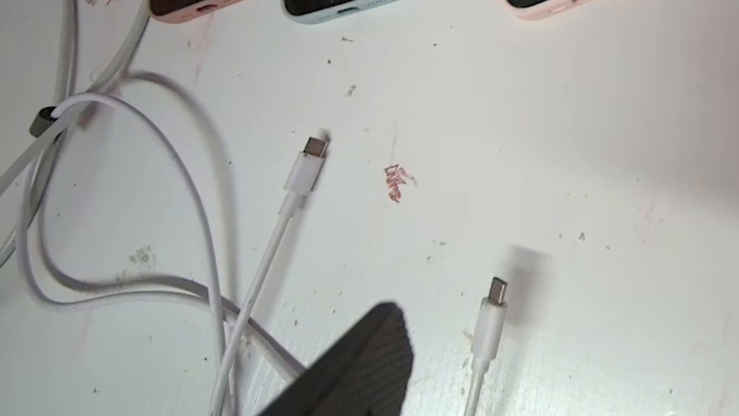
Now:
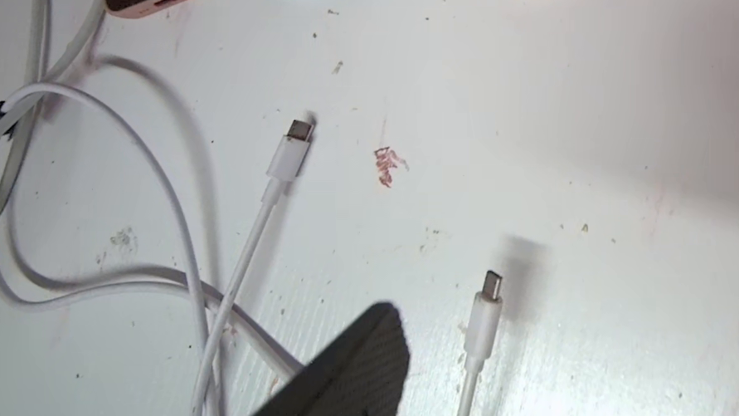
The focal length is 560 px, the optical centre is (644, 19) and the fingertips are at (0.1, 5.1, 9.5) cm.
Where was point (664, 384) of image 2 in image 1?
[656, 381]
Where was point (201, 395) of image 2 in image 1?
[216, 406]
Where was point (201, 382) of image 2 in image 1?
[217, 393]
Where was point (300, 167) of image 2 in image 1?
[315, 182]
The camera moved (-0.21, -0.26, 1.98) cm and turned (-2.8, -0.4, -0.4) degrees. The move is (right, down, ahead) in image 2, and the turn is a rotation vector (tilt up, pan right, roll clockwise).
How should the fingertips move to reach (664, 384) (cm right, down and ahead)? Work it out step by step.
Same point in image 1: (656, 381)
Lens distortion: small
Corrected for the turn = (656, 381) rotated by (2.8, 0.4, 0.4) degrees = (657, 343)
Shift in y = 343 - 384 = -41 px
Pixels from centre = 343 - 19 = 324 px
Depth = (focal length · move down - pixels from centre · move ahead) / shift = (560 · (-0.26) - 324 · 1.98) / (-41) = (-145.6 - 641.52) / (-41) = -787.12 / (-41) = 19.2 cm
Right of the camera ≈ 0.7 cm
Down from the camera ≈ 11.7 cm
From the fingertips = (right, down, depth) - fingertips = (0.7, 11.7, 19.2) - (0.1, 5.1, 9.5) = (0.6, 6.6, 9.7) cm
Between the fingers? no
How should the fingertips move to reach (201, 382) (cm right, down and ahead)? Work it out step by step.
Same point in image 1: (217, 393)
Lens distortion: small
Corrected for the turn = (217, 393) rotated by (2.8, 0.4, 0.4) degrees = (234, 350)
Shift in x = 234 - 201 = 33 px
Pixels from centre = 234 - 644 = -410 px
Depth = (focal length · move right - pixels from centre · move ahead) / shift = (560 · (-0.21) - (-410) · 1.98) / 33 = (-117.6 - (-811.8)) / 33 = 694.2 / 33 = 21.0 cm
Right of the camera ≈ -16.6 cm
Down from the camera ≈ 12.7 cm
From the fingertips = (right, down, depth) - fingertips = (-16.6, 12.7, 21.0) - (0.1, 5.1, 9.5) = (-16.7, 7.6, 11.5) cm
Between the fingers? no
